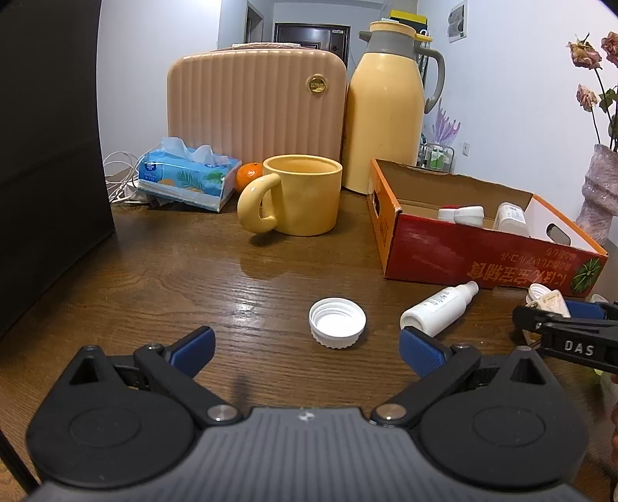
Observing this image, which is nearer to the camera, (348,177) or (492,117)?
(348,177)

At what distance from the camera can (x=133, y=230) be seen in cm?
33.2

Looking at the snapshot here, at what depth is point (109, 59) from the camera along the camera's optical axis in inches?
77.07

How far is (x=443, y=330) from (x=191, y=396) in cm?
21.4

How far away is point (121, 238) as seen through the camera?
0.31 m

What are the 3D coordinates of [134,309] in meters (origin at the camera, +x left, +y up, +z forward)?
(0.151, -0.045, 0.216)

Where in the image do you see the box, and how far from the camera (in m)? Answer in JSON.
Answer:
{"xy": [464, 251], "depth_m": 0.247}

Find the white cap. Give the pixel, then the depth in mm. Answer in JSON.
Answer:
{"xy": [337, 323], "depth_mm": 207}

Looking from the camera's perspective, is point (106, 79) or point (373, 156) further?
point (106, 79)

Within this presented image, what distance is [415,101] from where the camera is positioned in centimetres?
41.1

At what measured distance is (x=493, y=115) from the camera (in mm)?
1277

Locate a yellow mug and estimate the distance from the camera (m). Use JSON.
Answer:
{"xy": [301, 199], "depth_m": 0.315}

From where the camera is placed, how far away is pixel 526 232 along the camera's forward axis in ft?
0.89

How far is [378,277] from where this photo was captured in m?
0.28

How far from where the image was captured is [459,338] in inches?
8.39

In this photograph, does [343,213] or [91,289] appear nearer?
[91,289]

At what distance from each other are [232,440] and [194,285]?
220 millimetres

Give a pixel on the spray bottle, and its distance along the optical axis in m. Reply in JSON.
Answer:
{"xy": [438, 309], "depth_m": 0.203}

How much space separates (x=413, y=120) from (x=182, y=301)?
1.458 feet

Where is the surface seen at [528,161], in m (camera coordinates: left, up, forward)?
(-1.030, 0.452, 1.003)

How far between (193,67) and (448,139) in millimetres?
2111
